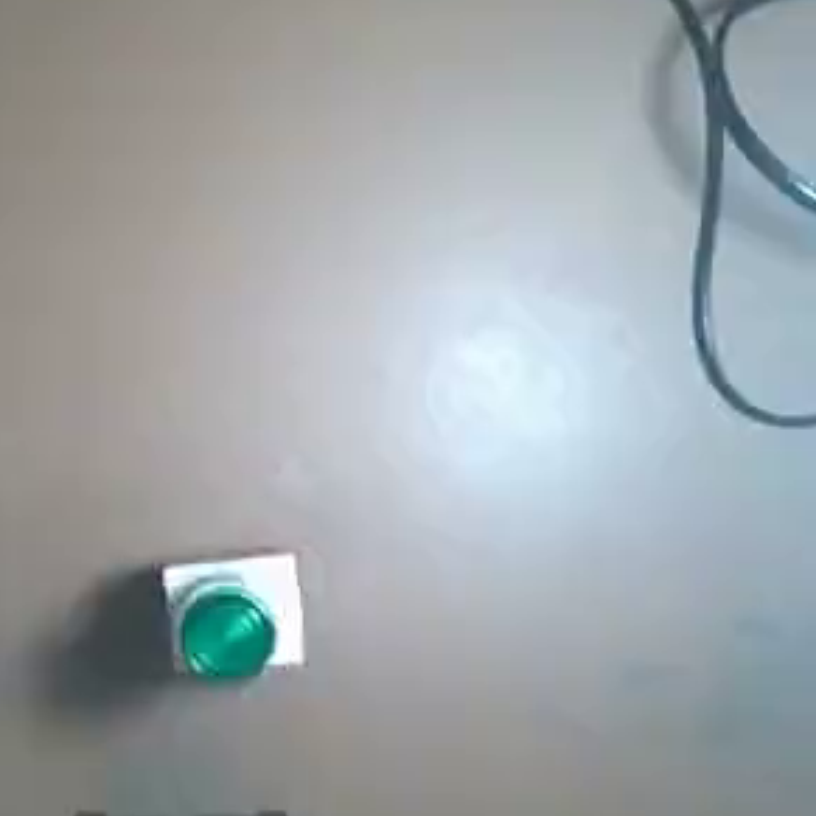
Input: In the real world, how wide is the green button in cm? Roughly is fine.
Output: 2 cm.
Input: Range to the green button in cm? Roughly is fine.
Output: 27 cm.
